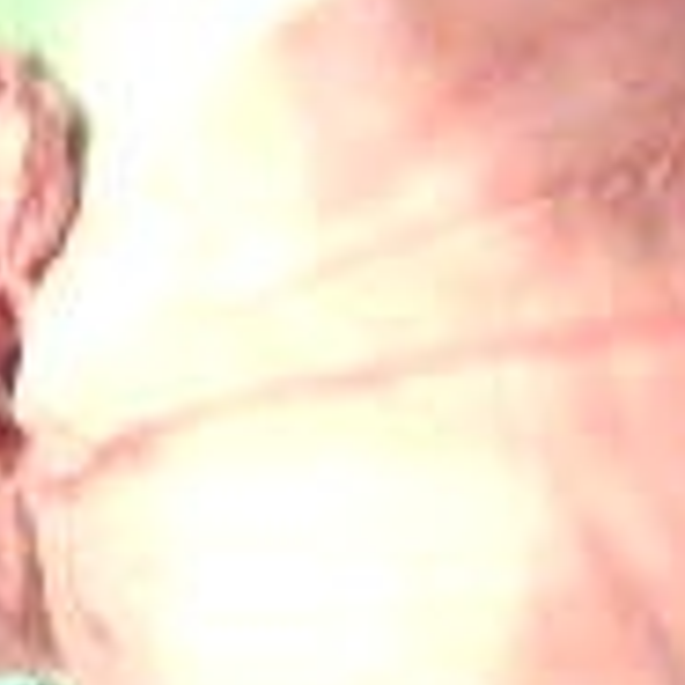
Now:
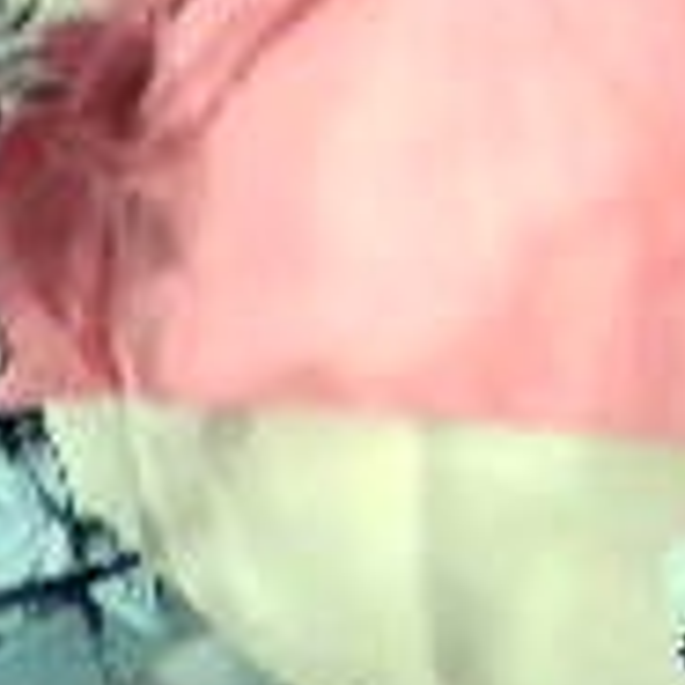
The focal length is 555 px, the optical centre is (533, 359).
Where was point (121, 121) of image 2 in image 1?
[0, 422]
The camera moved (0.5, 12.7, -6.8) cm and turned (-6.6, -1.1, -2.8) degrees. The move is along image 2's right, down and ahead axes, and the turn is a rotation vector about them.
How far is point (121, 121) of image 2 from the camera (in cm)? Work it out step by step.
Same point in image 1: (0, 422)
Lens distortion: too large to triangulate
Estimated depth ≈ 24.6 cm
